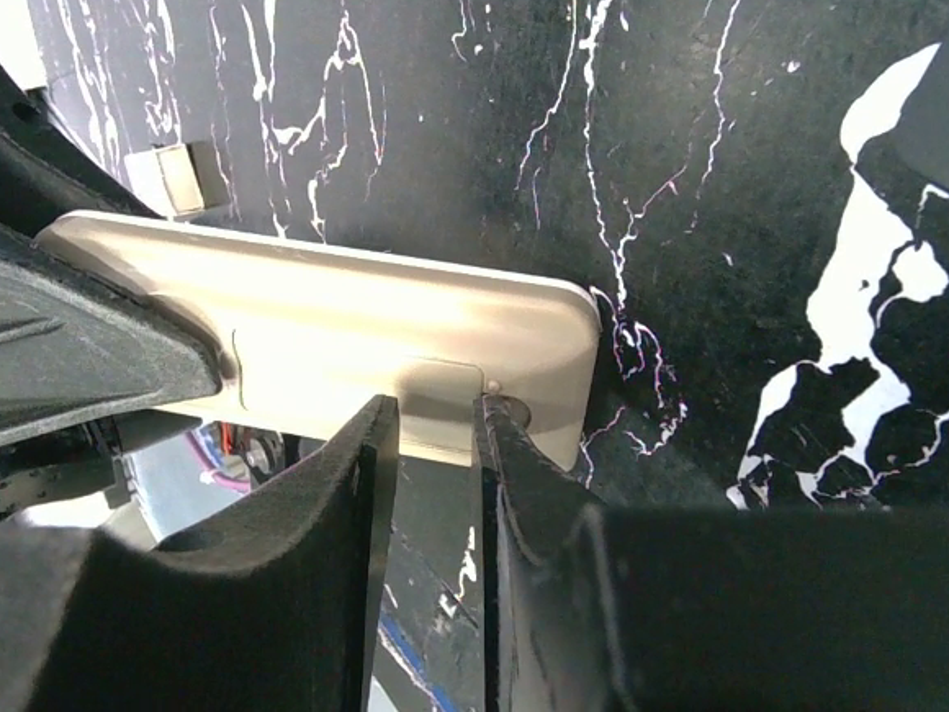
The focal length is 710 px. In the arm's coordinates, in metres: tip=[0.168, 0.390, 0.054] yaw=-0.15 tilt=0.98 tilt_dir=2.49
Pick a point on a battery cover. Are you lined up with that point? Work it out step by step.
Battery cover: pixel (346, 372)
Where the gripper would land if lowered vertically: (441, 405)
Gap right in the image: about -0.017 m
Gap up in the image: about 0.006 m
Image right, in the arm's axes = (cos(yaw), sin(yaw)) = (cos(-0.15), sin(-0.15)) = (0.989, -0.149)
Image up, in the arm's axes = (-sin(yaw), cos(yaw)) = (0.149, 0.989)
Move = gap right * image right + gap up * image up = -0.017 * (0.989, -0.149) + 0.006 * (0.149, 0.989) = (-0.016, 0.008) m
New position = tip + move = (0.168, 0.390) + (-0.016, 0.008) = (0.152, 0.398) m
Length of the move = sqrt((-0.016)^2 + 0.008^2) = 0.018 m
Lined up (within 0.02 m)? 0.018 < 0.02, so yes
